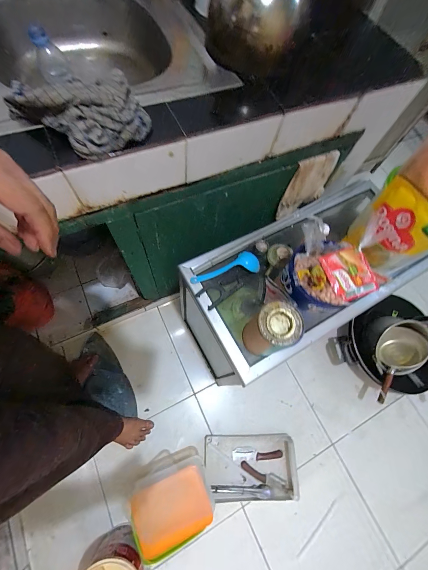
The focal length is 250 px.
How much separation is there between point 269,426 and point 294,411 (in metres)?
0.123

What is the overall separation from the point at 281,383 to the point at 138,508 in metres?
0.650

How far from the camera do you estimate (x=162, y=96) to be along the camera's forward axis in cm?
44.9

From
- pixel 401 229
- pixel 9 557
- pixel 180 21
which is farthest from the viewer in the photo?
pixel 9 557

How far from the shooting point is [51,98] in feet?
1.143

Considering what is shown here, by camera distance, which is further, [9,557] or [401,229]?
[9,557]

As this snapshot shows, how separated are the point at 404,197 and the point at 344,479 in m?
1.053

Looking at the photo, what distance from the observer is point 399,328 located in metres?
1.047

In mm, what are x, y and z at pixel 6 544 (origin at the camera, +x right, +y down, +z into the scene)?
(-654, 821, 781)

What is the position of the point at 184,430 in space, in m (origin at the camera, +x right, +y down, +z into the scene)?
(-0.113, 0.565, 0.957)

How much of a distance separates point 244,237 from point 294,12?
0.424 m

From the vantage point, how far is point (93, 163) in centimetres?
37.7

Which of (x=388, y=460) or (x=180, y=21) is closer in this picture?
(x=180, y=21)

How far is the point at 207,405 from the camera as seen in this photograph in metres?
1.006

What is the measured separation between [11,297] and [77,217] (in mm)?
436

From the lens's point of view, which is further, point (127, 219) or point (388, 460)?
point (388, 460)

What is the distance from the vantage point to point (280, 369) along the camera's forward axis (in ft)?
3.518

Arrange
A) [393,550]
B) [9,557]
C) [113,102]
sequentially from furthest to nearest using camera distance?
[393,550] > [9,557] > [113,102]

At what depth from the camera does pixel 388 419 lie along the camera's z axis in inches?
41.21

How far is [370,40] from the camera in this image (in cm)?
46.4

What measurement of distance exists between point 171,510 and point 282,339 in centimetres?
70.7

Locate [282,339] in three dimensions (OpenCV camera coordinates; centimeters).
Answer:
(12.3, 9.8, 44.1)

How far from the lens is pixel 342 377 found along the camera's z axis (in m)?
1.100
